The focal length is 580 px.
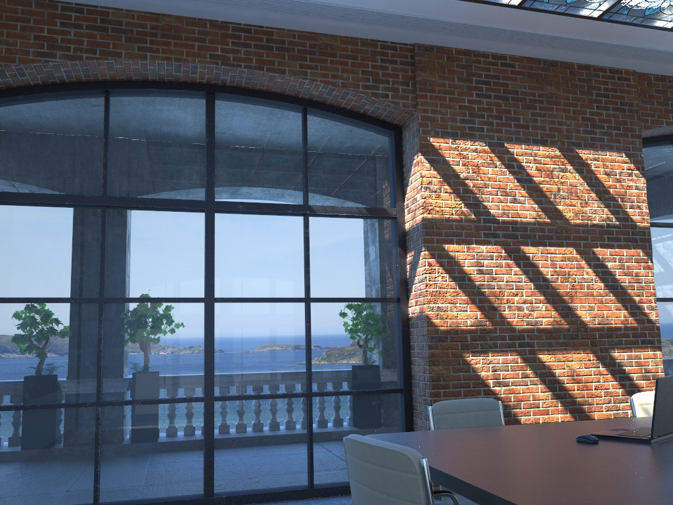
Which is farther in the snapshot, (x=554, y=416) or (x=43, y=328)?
(x=554, y=416)

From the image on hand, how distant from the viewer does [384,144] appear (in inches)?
222

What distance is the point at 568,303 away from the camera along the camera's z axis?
5377 millimetres

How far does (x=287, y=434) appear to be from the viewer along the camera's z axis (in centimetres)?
503

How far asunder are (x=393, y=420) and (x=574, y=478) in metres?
3.48

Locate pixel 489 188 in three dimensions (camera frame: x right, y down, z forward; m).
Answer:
(1.40, -0.80, 5.32)

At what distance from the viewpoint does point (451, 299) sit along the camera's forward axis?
16.7 ft

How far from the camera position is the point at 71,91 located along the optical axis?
15.9 feet

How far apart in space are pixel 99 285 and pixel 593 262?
4.43 m

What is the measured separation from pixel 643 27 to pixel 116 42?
14.8ft

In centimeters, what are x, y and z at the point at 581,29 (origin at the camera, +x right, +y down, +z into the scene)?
(217, -218, 516)

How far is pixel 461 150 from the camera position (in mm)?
5289

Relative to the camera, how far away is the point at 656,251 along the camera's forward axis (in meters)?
6.31

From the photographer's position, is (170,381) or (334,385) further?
(334,385)

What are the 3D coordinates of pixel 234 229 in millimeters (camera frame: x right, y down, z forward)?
(-896, -405, 5141)

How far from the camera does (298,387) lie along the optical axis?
16.8ft

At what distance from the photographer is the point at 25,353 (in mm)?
4583

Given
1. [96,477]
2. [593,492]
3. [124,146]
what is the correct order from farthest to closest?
[124,146], [96,477], [593,492]

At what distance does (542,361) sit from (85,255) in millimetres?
4052

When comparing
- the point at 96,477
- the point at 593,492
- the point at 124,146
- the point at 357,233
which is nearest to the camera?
the point at 593,492

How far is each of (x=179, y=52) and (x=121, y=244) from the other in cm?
165

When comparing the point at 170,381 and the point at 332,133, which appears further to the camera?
the point at 332,133

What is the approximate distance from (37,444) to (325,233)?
2918 mm
